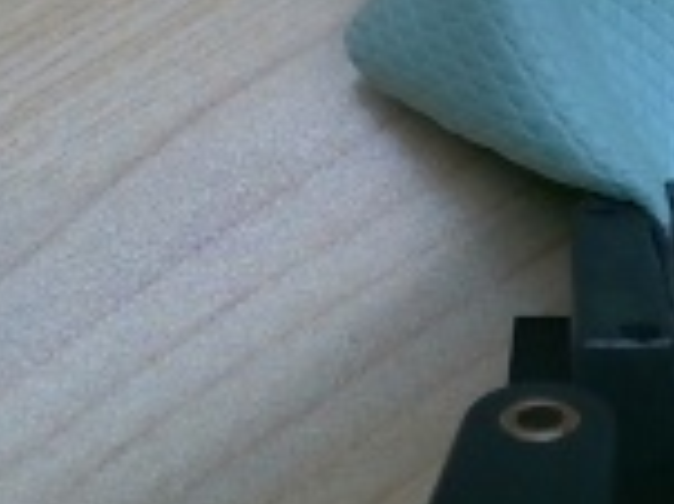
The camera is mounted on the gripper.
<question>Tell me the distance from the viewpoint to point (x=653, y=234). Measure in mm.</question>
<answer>93 mm.</answer>
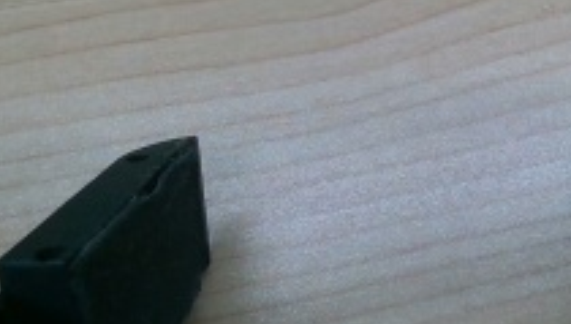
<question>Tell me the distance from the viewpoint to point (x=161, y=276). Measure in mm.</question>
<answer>80 mm.</answer>
